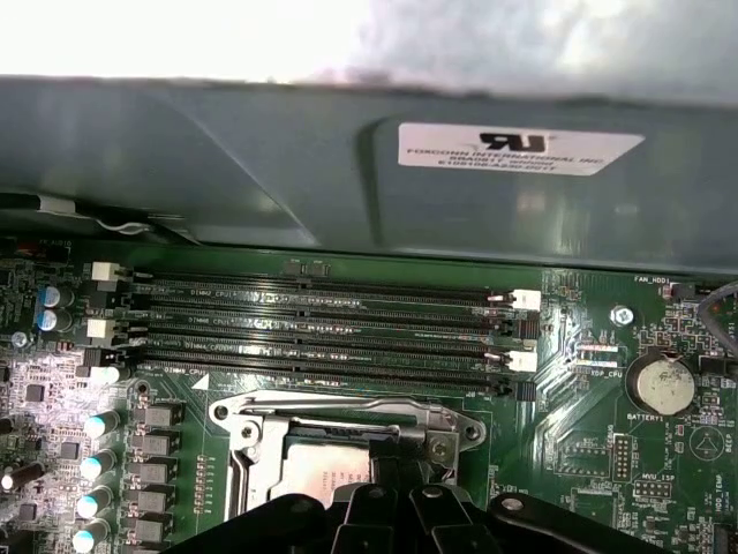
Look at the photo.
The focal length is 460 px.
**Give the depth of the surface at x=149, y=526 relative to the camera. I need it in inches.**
6 inches

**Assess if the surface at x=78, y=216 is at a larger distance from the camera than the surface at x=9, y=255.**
nope

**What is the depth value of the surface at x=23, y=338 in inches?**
7 inches

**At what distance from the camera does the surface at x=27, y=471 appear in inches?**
7 inches

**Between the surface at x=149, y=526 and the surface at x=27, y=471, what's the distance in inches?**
2 inches

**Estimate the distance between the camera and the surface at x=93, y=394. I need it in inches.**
7 inches

